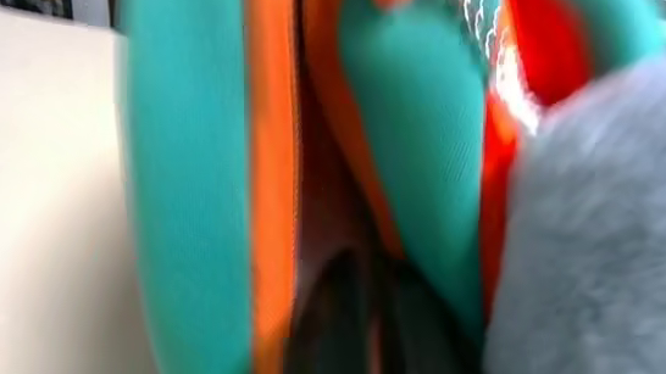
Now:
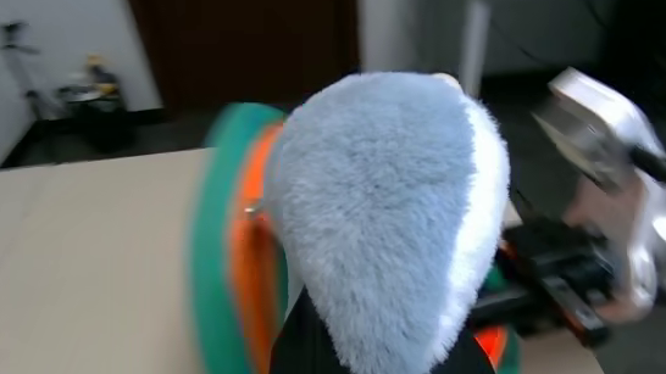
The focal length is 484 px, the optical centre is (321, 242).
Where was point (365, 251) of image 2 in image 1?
moved
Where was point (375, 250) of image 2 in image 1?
moved
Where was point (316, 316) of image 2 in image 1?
on the gripper
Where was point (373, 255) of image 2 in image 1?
moved
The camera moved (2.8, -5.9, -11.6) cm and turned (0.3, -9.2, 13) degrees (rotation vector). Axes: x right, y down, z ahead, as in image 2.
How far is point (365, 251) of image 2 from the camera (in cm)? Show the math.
Same point in image 1: it moved, so can't triangulate
Estimated depth ≈ 8.9 cm
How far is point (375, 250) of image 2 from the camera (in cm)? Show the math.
Same point in image 1: it moved, so can't triangulate
Estimated depth ≈ 8.9 cm
